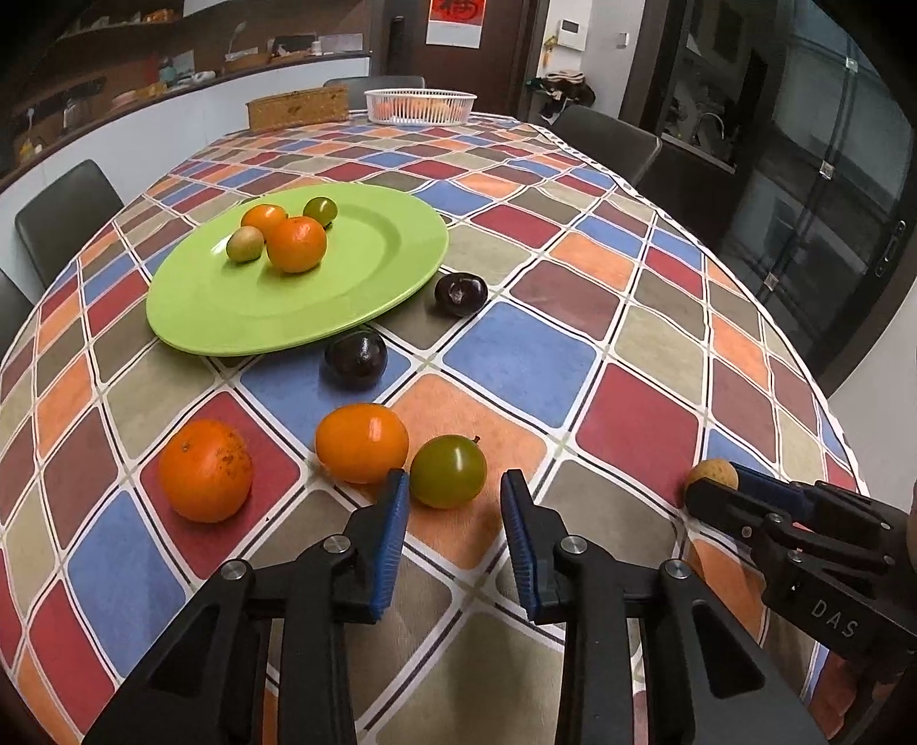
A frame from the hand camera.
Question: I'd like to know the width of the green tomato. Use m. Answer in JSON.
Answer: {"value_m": 0.027}

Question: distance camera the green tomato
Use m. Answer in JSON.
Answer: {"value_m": 0.114}

